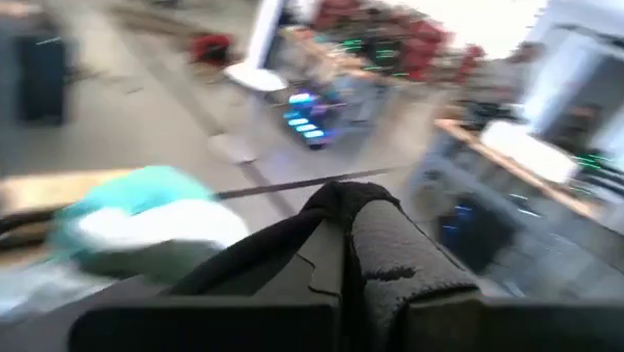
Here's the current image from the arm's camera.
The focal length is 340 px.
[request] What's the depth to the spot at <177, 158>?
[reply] around 243 centimeters
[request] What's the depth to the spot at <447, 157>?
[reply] around 302 centimeters
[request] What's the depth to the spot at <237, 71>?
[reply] around 249 centimeters
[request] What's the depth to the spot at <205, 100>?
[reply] around 338 centimeters
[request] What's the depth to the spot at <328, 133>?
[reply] around 337 centimeters
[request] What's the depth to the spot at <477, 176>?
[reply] around 285 centimeters
